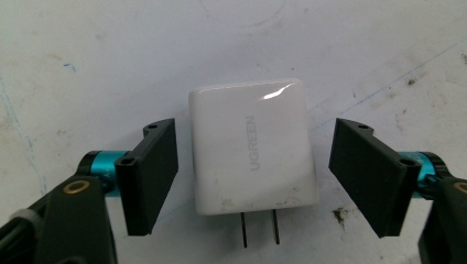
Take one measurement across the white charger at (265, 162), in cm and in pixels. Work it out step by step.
Physical size ≈ 4.6 cm
Opposite edges: (194, 169), (312, 158)
Size in pixels = √((312 − 194)² + (169 − 158)²) = 119 px
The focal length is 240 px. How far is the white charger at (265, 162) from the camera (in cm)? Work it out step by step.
Depth = focal length × physical size ÷ size in pixels = 240 × 4.6 ÷ 119 = 9.3 cm
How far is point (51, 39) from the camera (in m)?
0.127
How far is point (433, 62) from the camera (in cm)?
12.0
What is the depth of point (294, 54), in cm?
12.2
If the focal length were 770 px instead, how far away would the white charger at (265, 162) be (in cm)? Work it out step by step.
Depth = focal length × physical size ÷ size in pixels = 770 × 4.6 ÷ 119 = 29.8 cm
